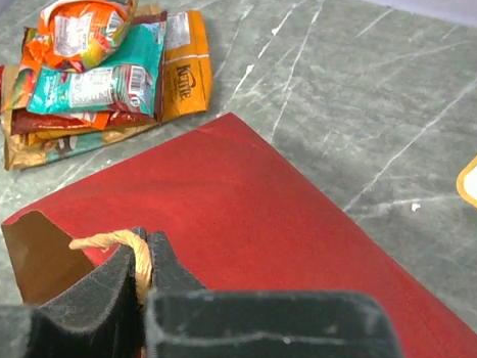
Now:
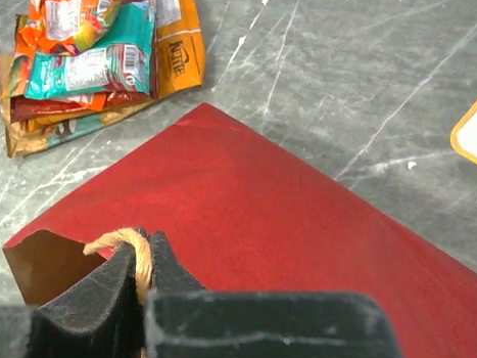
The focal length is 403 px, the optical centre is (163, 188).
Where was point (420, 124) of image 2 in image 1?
[425, 166]
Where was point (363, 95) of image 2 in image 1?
[369, 133]
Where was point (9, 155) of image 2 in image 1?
[6, 168]
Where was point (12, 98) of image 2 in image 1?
[14, 110]
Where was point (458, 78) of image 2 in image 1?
[465, 122]
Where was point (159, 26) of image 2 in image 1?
[168, 48]
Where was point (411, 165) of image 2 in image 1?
[414, 207]
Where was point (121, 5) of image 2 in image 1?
[130, 26]
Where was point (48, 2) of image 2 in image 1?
[58, 18]
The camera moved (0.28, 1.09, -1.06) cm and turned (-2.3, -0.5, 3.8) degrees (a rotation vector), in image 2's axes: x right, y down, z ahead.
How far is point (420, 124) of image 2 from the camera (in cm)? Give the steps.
In image 1: (425, 166)
Lens distortion: small
Without the rotation = (425, 166) rotated by (2.3, 0.5, -3.8) degrees = (428, 132)
Parallax in x = 428 - 420 = 8 px, too small to triangulate
Depth ≈ 45.4 cm
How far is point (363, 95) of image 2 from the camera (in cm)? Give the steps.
In image 1: (369, 133)
Lens distortion: small
Without the rotation = (369, 133) rotated by (2.3, 0.5, -3.8) degrees = (370, 102)
Parallax in x = 370 - 363 = 7 px, too small to triangulate
Depth ≈ 48.6 cm
